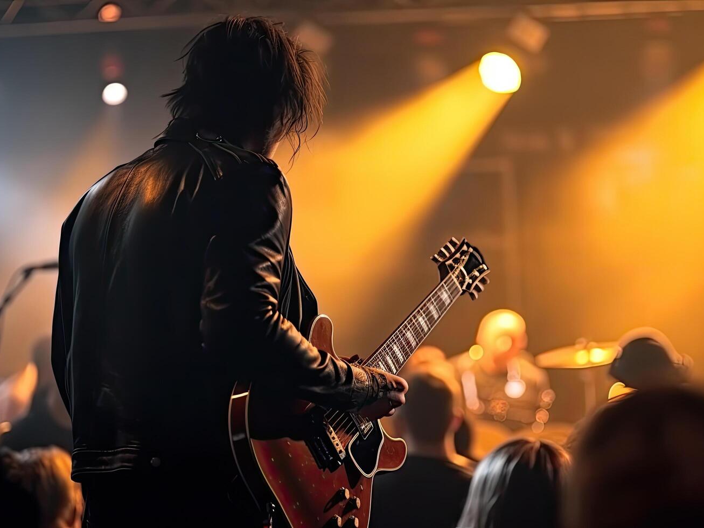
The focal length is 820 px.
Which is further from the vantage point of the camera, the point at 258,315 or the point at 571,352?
the point at 571,352

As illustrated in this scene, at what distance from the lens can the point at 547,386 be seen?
6.32 m

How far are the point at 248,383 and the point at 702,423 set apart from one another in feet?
3.72

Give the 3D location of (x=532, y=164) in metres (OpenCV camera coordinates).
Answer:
(1.39, -0.76, 6.35)

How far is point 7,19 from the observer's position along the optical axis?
5797 mm

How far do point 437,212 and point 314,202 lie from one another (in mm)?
948

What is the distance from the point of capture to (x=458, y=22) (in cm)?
586

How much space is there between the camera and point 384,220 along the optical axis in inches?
245

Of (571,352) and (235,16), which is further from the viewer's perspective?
(571,352)

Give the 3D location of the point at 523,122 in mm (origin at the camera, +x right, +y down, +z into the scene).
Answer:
(1301, -1071, 6254)

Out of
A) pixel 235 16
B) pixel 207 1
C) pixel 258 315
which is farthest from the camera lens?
pixel 207 1

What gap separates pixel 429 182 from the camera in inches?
246

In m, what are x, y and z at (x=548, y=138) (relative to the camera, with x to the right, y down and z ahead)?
(1.50, -0.96, 6.32)

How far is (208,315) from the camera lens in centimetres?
158

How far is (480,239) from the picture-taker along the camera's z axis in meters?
6.38

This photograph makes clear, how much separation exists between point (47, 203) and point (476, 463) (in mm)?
3773

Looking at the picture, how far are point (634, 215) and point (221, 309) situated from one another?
219 inches

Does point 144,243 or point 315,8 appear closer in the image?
point 144,243

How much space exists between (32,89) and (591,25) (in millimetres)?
4112

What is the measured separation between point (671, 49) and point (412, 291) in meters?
2.56

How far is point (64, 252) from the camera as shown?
6.12 ft

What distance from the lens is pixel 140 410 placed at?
1.61 meters

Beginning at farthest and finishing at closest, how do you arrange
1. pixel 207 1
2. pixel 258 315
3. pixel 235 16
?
pixel 207 1
pixel 235 16
pixel 258 315
